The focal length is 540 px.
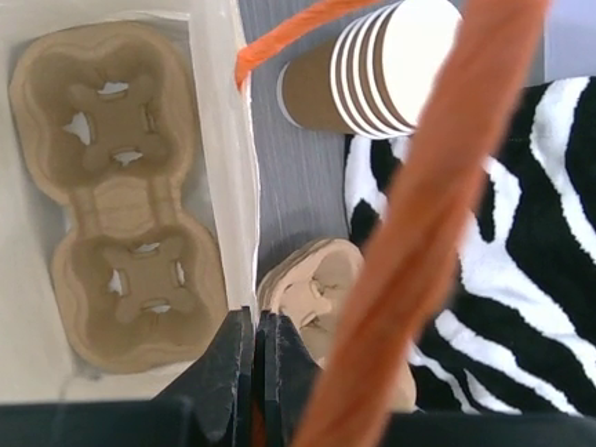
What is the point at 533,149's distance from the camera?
479 millimetres

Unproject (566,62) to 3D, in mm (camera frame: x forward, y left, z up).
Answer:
(676, -324, 193)

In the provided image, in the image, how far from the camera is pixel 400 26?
349 millimetres

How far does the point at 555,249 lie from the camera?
45.6 cm

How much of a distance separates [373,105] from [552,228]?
20.5cm

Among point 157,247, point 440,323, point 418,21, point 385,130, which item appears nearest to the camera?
point 157,247

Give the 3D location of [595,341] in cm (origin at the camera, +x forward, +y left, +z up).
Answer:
(46.2, -25.2, -10.0)

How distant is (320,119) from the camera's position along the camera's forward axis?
0.426 metres

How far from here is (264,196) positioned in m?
0.467

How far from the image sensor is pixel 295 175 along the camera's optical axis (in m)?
0.485

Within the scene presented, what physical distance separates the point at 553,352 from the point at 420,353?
123 millimetres

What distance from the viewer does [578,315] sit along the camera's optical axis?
461 mm

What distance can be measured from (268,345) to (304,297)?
0.369 meters

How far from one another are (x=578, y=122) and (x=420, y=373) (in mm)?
274

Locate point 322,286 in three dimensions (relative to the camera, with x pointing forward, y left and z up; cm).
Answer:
(48.3, -2.1, -5.6)

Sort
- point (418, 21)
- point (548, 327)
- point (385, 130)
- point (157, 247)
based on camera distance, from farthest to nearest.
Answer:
point (548, 327) → point (385, 130) → point (418, 21) → point (157, 247)

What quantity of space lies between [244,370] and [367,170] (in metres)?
0.431

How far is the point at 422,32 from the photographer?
35.9 centimetres

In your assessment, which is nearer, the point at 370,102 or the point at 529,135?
the point at 370,102

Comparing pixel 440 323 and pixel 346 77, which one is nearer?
pixel 346 77

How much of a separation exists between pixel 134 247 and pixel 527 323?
40.9 cm

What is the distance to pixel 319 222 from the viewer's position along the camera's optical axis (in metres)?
0.506

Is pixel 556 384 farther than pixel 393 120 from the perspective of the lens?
Yes
